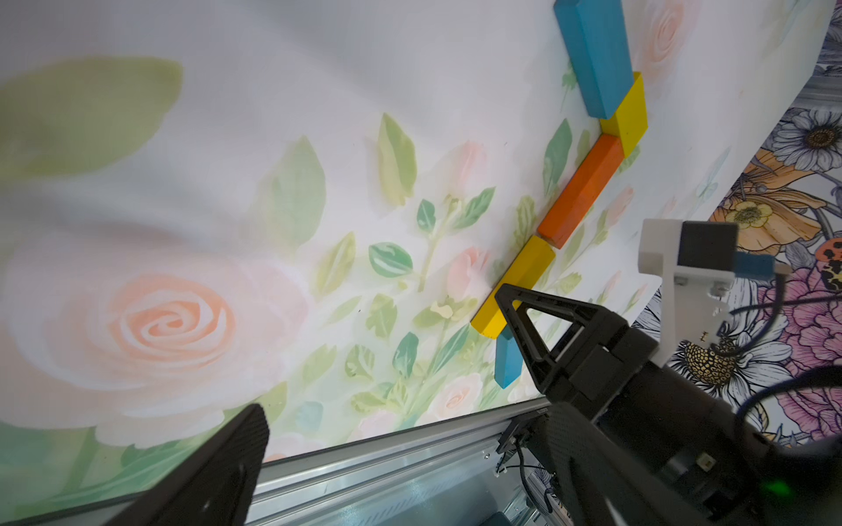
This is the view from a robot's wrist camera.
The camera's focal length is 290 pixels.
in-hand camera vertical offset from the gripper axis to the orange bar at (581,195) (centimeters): up: 2.2
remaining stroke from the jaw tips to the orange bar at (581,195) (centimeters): 16.4
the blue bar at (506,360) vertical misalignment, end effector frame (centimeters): down: 13.7
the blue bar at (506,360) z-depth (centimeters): 29.9
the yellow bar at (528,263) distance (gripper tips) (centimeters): 17.6
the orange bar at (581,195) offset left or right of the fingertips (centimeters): right: 13.3
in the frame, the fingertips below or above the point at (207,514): above
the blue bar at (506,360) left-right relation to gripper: right
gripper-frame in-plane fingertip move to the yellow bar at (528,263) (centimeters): right: 9.4, down: 2.5
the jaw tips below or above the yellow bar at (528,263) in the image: below
